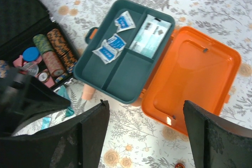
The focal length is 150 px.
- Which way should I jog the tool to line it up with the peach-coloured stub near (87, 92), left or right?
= left
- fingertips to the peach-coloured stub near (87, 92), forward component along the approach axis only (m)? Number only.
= 0.173
